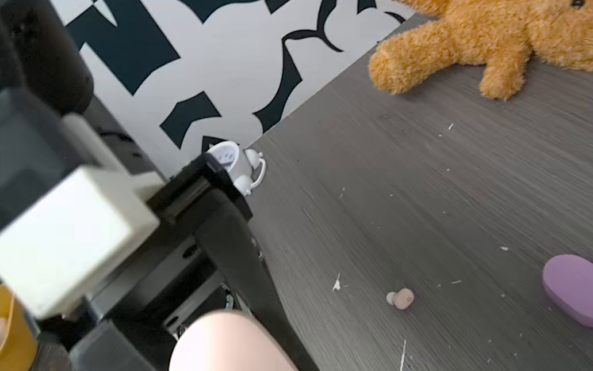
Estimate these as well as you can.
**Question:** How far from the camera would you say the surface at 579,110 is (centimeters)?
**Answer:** Roughly 44.6 cm.

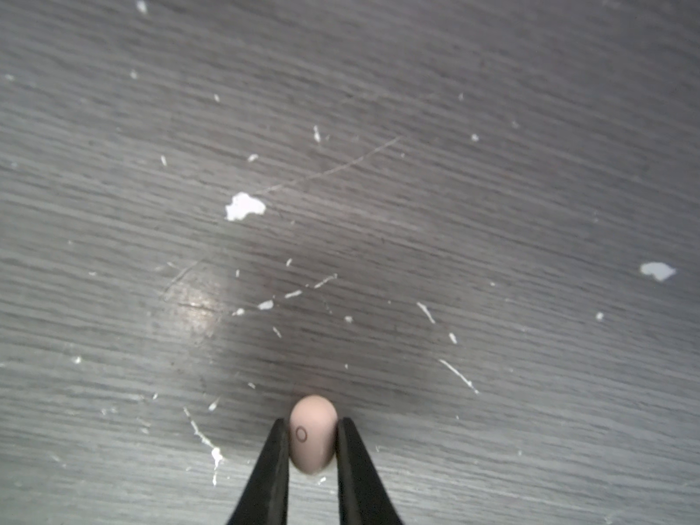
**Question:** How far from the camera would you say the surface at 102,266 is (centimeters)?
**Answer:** Roughly 7.7 cm.

